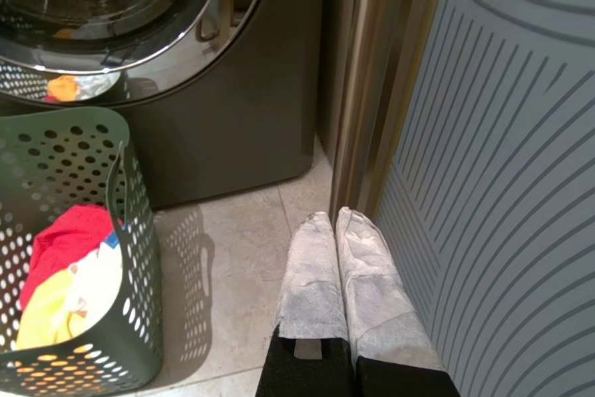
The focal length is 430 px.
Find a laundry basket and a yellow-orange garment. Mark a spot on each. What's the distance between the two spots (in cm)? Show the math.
Laundry basket: pixel (22, 165), depth ≈ 69.9 cm
Yellow-orange garment: pixel (52, 324), depth ≈ 67.8 cm
Gap in the image plane ≈ 26.1 cm
Depth gap = 69.9 - 67.8 = 2.1 cm
Distance = √(gap in the image plane² + depth gap²) = √(26.1² + 2.1²) = 26.2 cm
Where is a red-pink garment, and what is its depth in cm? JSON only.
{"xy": [70, 238], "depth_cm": 76.4}
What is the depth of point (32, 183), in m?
0.727
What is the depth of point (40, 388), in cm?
58.4
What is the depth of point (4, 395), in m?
0.714
